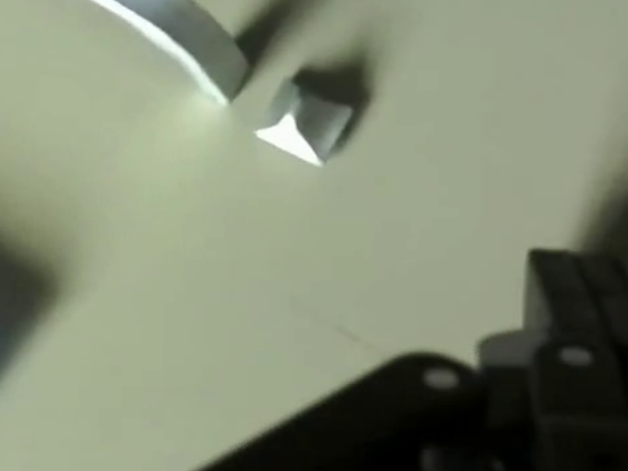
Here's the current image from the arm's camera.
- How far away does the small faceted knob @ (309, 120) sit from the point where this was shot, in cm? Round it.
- 21 cm from the camera.
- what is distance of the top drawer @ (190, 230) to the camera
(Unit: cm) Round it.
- 21 cm.
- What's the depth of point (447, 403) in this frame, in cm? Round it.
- Around 11 cm.
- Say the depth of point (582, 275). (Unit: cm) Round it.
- Depth: 15 cm.
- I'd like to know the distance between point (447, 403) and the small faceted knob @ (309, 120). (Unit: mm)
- Around 103 mm, point to point.
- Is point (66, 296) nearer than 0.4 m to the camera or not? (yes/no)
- yes
